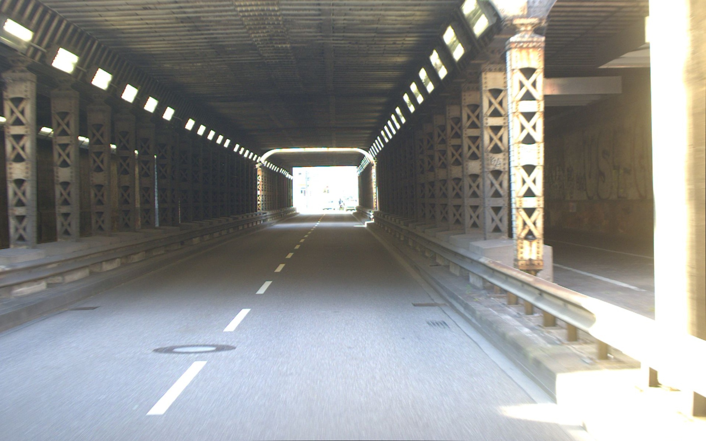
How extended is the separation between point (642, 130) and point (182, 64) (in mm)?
14917

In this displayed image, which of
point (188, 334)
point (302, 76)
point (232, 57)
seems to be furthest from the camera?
point (302, 76)

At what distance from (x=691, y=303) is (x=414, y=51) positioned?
19.2m

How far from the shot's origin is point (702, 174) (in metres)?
8.68

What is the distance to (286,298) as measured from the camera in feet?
66.6

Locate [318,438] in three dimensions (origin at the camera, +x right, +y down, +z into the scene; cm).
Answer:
(-21, 145, 830)

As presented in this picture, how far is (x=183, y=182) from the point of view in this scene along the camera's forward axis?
38.1 metres

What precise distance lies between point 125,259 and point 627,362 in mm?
16730

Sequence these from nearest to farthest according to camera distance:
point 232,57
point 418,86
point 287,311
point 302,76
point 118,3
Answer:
point 287,311
point 118,3
point 232,57
point 302,76
point 418,86

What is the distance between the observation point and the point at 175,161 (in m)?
37.9

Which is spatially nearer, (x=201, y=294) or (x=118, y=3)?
(x=118, y=3)

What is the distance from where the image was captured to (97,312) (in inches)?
744

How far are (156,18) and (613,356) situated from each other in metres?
13.6

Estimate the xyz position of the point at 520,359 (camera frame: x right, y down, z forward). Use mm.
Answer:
(1643, 1377, 12201)

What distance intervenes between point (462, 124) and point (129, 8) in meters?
9.21

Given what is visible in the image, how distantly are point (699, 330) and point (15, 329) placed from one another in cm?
978

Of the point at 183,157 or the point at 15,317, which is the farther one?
the point at 183,157

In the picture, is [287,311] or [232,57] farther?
[232,57]

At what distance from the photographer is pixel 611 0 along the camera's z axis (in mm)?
20641

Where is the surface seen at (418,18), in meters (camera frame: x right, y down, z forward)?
(1.20, -3.49, 22.37)

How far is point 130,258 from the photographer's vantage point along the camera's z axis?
26.5 meters

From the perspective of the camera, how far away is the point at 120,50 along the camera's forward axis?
84.8 feet

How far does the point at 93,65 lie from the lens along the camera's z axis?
24.6 meters
